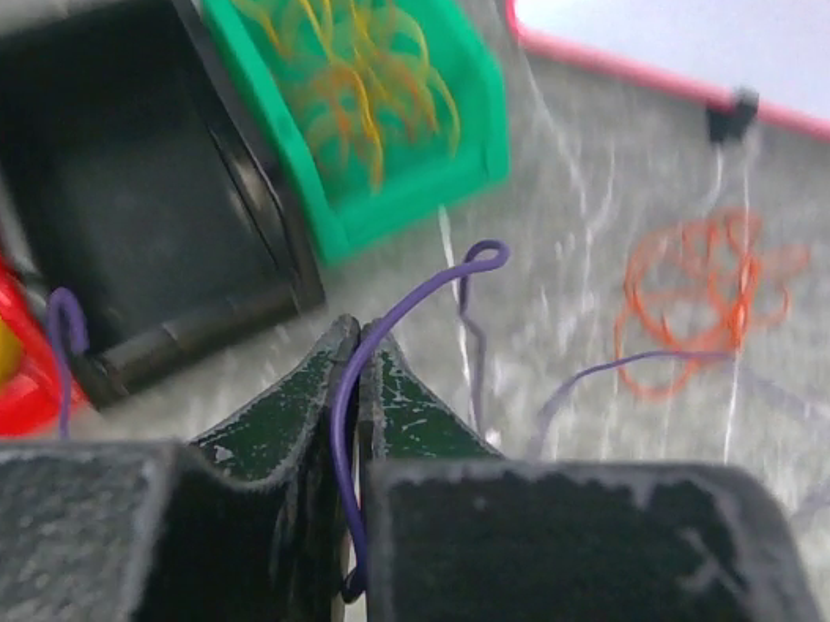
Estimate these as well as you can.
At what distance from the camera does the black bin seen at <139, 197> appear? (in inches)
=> That's 14.8 inches.
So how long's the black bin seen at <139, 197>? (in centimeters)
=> Probably 17.4 centimeters.
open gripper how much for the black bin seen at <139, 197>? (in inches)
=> roughly 4.7 inches
